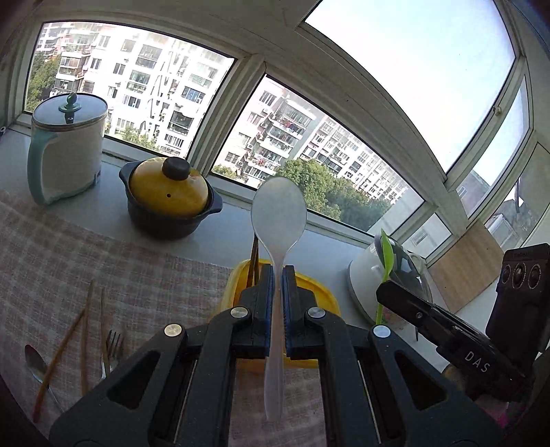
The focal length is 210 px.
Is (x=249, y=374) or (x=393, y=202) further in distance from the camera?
(x=393, y=202)

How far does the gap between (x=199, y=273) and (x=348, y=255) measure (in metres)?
0.52

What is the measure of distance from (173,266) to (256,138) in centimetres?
34.6

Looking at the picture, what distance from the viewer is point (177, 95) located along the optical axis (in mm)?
374

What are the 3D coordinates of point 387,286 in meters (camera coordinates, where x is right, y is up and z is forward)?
(0.082, -0.051, 0.134)

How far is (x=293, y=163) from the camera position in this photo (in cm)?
56.0

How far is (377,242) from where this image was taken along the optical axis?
501 millimetres

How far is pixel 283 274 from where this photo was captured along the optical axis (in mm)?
108

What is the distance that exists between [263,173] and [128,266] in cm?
40.9

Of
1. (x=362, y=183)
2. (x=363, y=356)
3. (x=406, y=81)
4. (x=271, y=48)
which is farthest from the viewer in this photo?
(x=362, y=183)

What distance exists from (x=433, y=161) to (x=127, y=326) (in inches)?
38.56

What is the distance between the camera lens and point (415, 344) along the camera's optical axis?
51.4 cm

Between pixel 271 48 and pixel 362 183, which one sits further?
pixel 362 183

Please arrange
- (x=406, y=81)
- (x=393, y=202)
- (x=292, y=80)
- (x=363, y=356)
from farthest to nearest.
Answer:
(x=393, y=202) > (x=406, y=81) > (x=292, y=80) > (x=363, y=356)

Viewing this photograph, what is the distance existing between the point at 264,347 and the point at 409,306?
11.2cm

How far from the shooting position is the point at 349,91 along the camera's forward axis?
14.77 inches

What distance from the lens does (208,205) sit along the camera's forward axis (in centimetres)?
36.2

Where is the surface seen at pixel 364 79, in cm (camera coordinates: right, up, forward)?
(21.3, 33.0, 40.0)

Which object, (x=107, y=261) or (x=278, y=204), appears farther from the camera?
(x=107, y=261)

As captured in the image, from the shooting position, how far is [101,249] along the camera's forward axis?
24.6 centimetres

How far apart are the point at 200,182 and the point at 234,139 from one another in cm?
17.5

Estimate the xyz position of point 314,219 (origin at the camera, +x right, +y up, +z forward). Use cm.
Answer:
(12.6, -0.7, 68.5)

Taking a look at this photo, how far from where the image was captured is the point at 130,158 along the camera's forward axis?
404 millimetres
